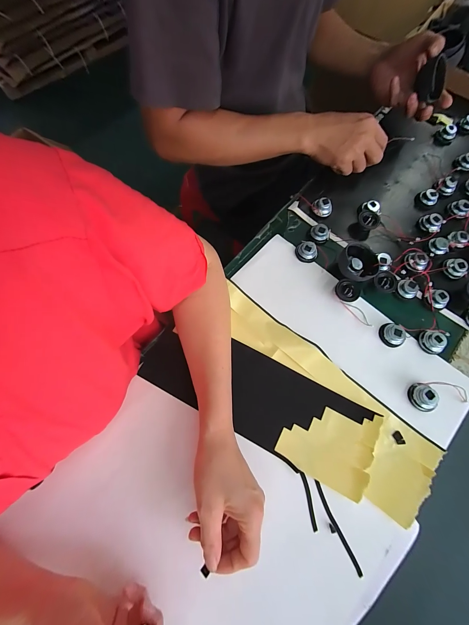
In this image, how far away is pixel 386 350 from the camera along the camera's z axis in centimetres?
38.3

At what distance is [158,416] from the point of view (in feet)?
1.13

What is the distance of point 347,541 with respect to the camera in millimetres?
300

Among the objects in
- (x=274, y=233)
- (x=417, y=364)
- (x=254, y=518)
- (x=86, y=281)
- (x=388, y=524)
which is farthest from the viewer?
(x=274, y=233)

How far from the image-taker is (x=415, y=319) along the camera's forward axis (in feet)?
1.33

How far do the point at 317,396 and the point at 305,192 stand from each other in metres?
0.36

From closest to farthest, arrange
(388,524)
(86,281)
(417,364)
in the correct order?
(86,281) → (388,524) → (417,364)

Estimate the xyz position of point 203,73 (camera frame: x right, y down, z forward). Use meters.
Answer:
(-0.045, -0.353, 0.381)

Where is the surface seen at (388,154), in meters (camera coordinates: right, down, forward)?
(0.300, -0.307, 0.502)

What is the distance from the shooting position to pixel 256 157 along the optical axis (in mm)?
462

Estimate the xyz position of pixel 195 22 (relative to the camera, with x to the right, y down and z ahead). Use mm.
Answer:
(-52, -385, 342)

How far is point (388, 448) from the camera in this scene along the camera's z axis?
0.33 m

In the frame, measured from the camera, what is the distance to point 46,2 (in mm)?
1489

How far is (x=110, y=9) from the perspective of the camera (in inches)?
64.89

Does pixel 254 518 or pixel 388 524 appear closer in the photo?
pixel 254 518

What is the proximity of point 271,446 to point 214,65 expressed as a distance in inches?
21.24

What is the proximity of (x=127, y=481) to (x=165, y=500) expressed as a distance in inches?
2.10

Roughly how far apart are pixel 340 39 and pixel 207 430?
2.466 ft

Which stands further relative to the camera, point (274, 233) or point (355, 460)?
point (274, 233)

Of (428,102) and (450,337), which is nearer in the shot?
(450,337)

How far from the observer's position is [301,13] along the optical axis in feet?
1.34

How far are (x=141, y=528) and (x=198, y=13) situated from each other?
64.1 centimetres

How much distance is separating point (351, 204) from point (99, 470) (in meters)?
0.56
